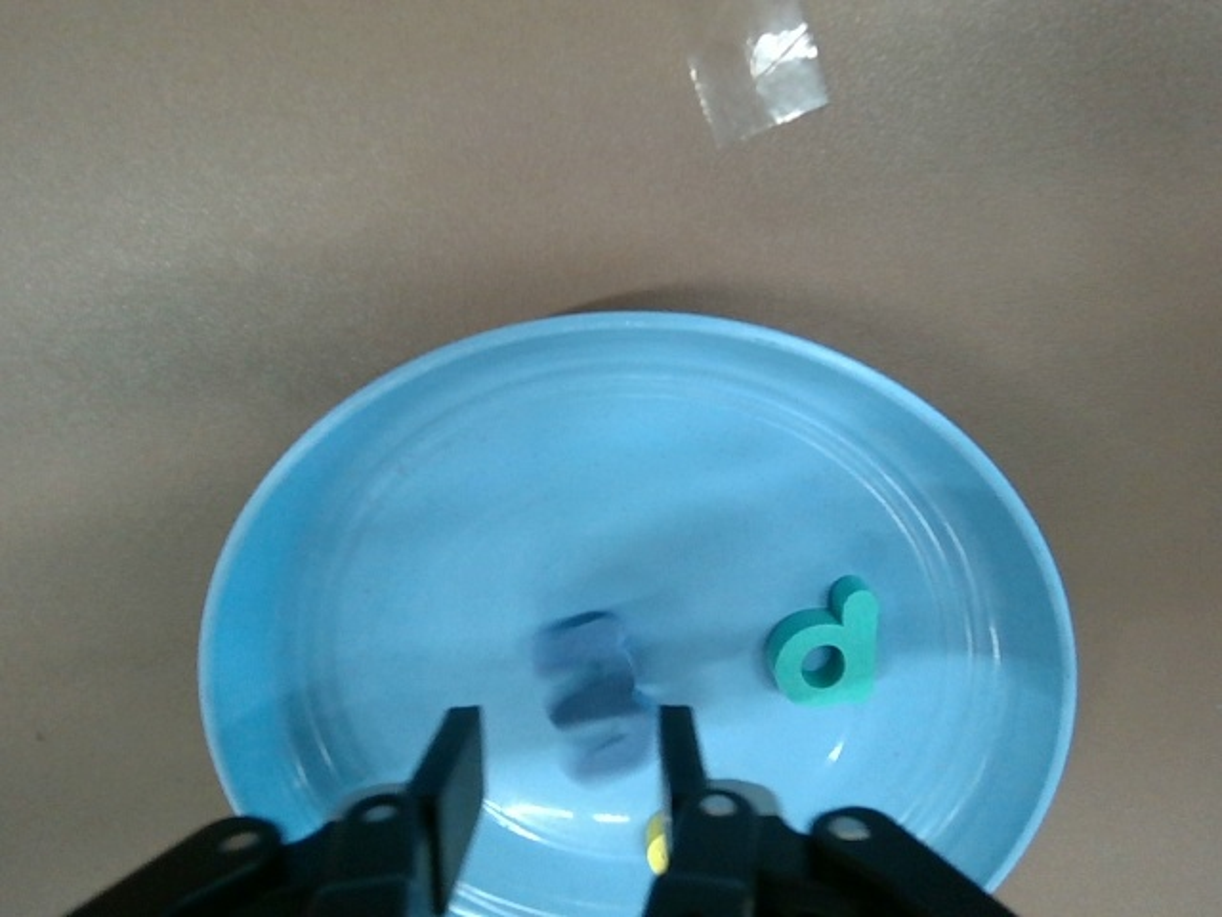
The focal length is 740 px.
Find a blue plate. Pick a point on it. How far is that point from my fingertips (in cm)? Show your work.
Where the fingertips would meet: pixel (570, 746), depth ≈ 16.4 cm
Blue plate: pixel (676, 476), depth ≈ 16.7 cm
Forward = object depth − fingertip depth = 16.7 − 16.4 = 0.3 cm
Right of the fingertips ≈ 2.4 cm
Down from the fingertips ≈ -6.0 cm
Distance = √(forward² + right² + down²) = √(0.3² + 2.4² + (-6.0)²) = 6.5 cm
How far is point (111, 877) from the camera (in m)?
0.224
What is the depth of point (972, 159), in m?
0.148
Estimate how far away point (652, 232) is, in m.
0.155
